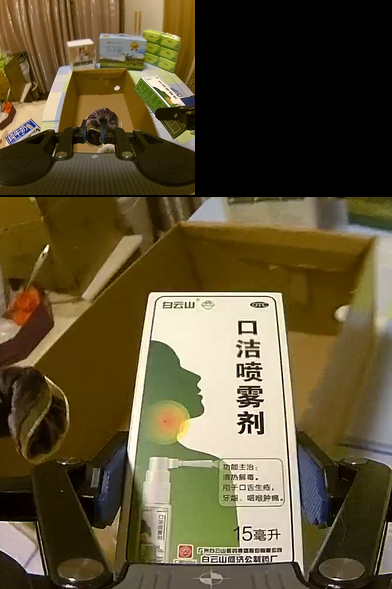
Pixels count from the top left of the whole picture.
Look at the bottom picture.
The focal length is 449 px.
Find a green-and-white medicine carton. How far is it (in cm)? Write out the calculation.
Location: (212, 429)
Opposite edges: (129, 429), (294, 429)
Size in the image = 294 - 129 = 165 px
Actual size ≈ 5.0 cm
Distance from the camera = focal length × actual size / size in the image = 449 × 5.0 / 165 = 13.6 cm
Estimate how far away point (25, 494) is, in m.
0.083
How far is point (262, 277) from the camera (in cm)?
46.3
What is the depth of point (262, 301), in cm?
16.6
